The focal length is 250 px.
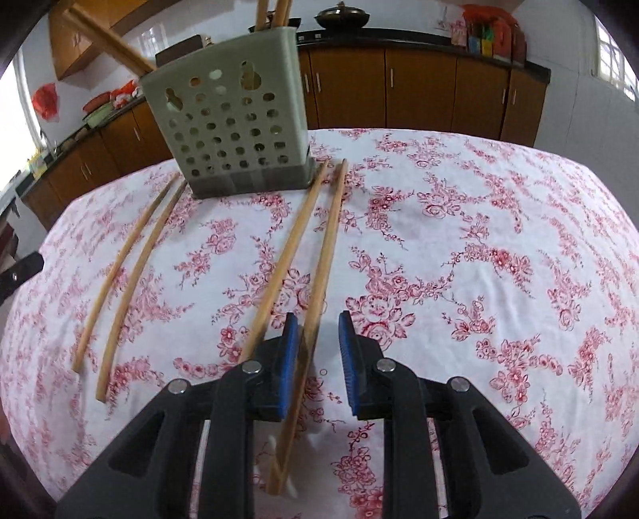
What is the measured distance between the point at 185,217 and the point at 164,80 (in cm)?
13.3

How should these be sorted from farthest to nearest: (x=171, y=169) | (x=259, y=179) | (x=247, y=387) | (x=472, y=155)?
(x=171, y=169)
(x=472, y=155)
(x=259, y=179)
(x=247, y=387)

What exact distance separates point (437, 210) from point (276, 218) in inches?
5.17

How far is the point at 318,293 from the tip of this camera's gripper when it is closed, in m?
0.02

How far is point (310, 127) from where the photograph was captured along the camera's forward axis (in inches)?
48.23

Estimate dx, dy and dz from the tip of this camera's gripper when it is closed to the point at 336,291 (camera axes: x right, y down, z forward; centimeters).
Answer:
(0.9, -1.8, 1.5)

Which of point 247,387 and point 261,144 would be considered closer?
point 247,387

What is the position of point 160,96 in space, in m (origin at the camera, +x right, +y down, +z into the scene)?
(-0.129, -0.135, 0.136)

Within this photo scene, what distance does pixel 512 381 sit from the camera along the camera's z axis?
0.298 feet

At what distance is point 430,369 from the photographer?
0.352 ft

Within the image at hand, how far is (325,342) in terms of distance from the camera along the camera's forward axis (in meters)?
0.12

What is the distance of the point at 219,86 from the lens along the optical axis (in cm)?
13.8

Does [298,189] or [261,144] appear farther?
[298,189]

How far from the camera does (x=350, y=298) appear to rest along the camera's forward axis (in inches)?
5.50

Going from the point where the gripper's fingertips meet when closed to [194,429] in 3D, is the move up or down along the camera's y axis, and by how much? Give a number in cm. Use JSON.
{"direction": "down", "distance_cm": 1.8}

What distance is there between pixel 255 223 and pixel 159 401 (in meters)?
0.15

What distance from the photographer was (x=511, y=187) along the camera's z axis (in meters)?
0.20

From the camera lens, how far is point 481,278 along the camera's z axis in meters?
0.14

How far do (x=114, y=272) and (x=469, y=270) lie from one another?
301 millimetres

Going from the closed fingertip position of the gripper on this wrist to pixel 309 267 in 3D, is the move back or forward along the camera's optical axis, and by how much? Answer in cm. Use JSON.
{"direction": "forward", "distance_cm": 2.8}

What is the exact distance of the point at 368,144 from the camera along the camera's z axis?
0.26 m

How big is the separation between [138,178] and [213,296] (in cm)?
30.8

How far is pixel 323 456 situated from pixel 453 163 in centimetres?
28.7

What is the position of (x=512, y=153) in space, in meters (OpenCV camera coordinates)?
(0.289, -0.158, 0.252)

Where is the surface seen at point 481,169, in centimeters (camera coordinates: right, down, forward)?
(18.4, -10.3, 21.9)

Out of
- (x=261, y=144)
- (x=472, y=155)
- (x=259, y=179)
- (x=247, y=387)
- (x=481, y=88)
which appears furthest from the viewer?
(x=481, y=88)
